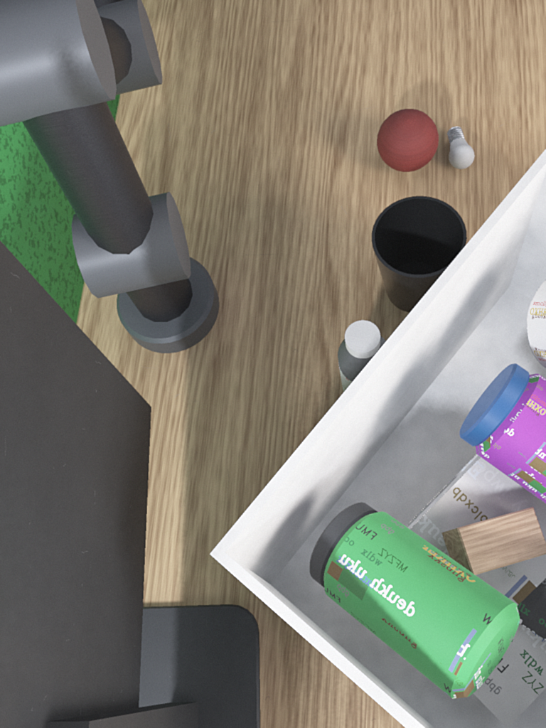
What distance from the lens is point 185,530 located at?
752 mm

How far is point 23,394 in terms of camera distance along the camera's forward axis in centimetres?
44.0

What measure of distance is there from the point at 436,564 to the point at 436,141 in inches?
18.89

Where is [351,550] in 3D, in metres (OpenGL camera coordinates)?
(0.057, -0.135, -0.555)

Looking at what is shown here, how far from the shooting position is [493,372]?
2.505ft

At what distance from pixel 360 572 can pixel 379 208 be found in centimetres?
44.7

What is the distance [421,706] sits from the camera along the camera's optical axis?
0.664 meters

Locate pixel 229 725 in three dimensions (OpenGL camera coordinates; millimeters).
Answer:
(-38, -316, -673)

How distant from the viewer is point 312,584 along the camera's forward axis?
2.342 feet

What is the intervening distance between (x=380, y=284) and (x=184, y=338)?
216 mm

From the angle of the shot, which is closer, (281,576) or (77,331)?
(77,331)

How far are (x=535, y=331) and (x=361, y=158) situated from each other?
1.189ft

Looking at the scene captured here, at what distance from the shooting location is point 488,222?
0.582 m

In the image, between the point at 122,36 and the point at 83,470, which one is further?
the point at 122,36

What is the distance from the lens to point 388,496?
2.406 feet

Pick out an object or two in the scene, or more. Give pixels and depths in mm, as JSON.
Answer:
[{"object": "block", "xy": [496, 542], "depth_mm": 583}, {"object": "ball", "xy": [407, 140], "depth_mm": 810}]

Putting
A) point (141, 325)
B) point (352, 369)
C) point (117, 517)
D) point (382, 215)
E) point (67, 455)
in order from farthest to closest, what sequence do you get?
point (141, 325) → point (382, 215) → point (352, 369) → point (117, 517) → point (67, 455)

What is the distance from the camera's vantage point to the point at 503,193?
2.752 ft
